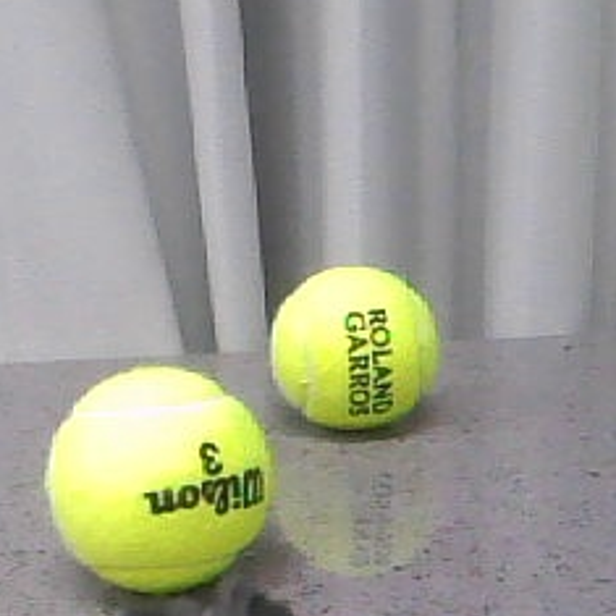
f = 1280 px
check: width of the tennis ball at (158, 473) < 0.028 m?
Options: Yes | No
No

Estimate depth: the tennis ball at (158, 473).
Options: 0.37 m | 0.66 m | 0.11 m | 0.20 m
0.37 m

